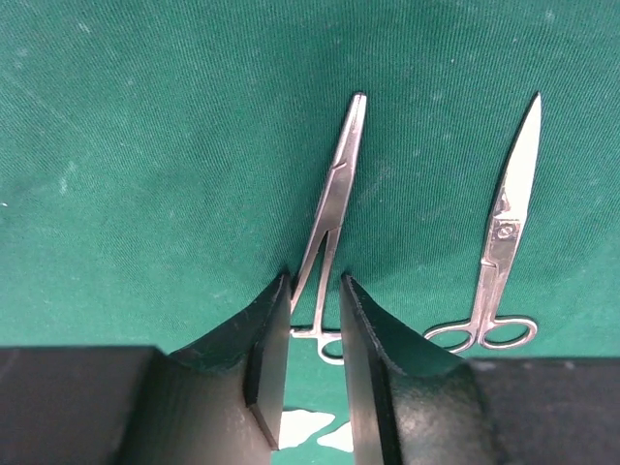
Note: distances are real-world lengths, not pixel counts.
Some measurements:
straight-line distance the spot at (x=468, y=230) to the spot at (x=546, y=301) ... 63 mm
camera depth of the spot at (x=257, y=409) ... 72 mm
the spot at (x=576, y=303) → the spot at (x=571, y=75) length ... 109 mm
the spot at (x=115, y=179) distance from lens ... 108 mm
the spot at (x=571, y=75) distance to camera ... 88 mm
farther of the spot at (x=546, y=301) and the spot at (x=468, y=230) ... The spot at (x=546, y=301)
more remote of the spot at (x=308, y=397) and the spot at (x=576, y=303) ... The spot at (x=308, y=397)
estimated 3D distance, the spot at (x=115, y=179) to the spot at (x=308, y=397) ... 173 mm
